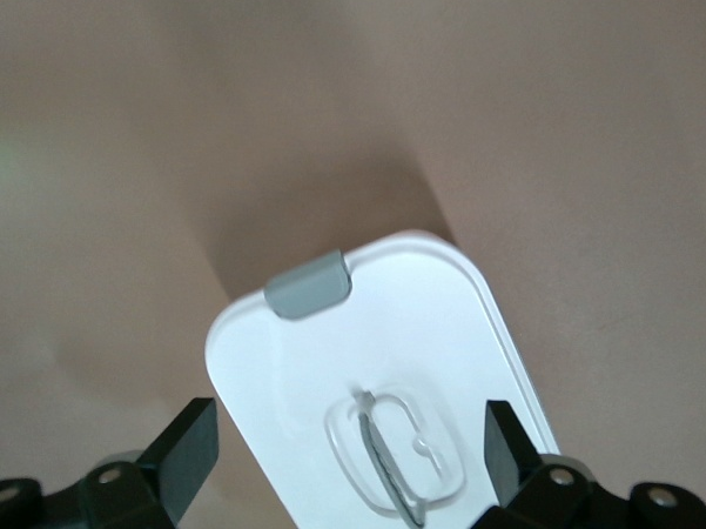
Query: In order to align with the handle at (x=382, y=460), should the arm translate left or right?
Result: right
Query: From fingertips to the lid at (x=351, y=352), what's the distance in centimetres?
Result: roughly 18.0 cm
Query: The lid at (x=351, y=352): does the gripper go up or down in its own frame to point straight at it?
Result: down
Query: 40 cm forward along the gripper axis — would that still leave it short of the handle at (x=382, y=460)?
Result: no
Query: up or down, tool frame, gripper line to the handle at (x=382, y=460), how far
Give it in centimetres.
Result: 11.8 cm down
